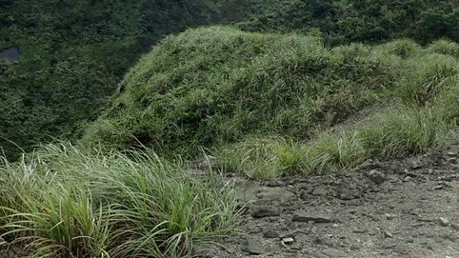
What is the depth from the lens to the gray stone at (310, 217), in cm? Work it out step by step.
Opposite edges: (292, 216), (335, 219)
Physical size across the line of sight ≈ 31.1 cm
Size in pixels = √((335 − 292)² + (219 − 216)²) = 43 px
Focal length ≈ 560 px
Depth = focal length × physical size ÷ size in pixels = 560 × 31.1 ÷ 43 = 405.0 cm
